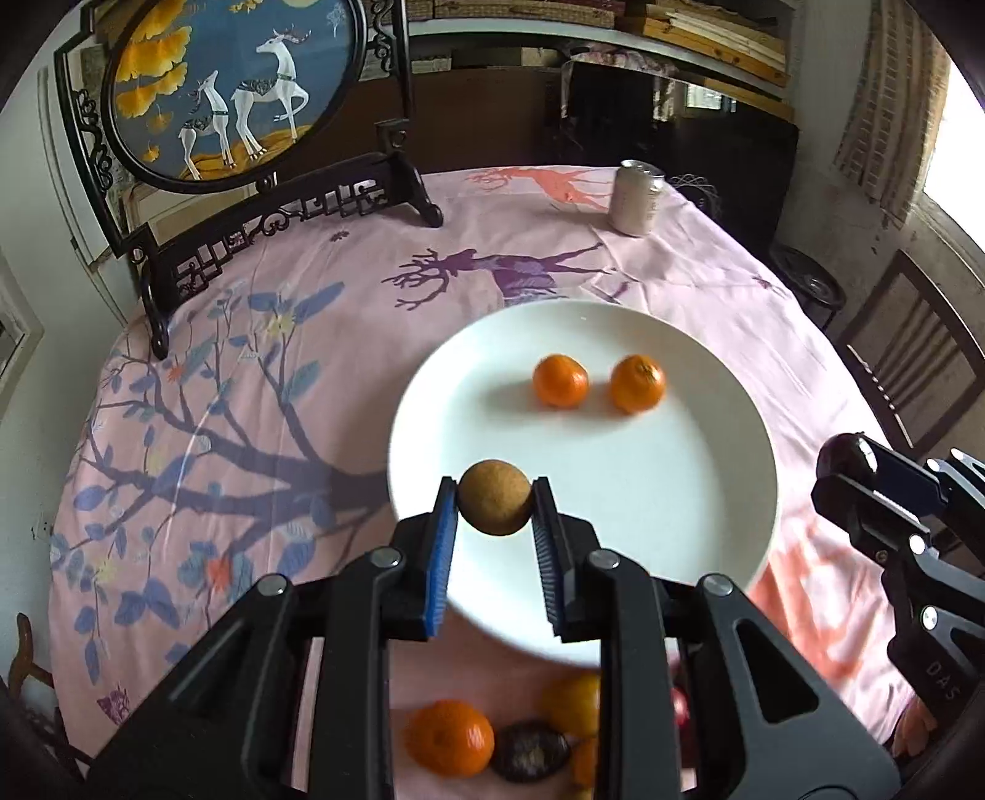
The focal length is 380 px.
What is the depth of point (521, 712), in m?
0.147
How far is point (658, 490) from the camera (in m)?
0.223
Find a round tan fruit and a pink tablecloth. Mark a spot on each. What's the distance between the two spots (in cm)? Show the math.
Round tan fruit: at (495, 505), depth ≈ 10.8 cm
Pink tablecloth: at (295, 320), depth ≈ 32.0 cm
Difference in the image plane ≈ 21.2 cm
Depth difference = 32.0 − 10.8 = 21.2 cm
Total distance = √(difference in the image plane² + depth difference²) = √(21.2² + 21.2²) = 30.0 cm
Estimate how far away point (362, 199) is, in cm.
42.5
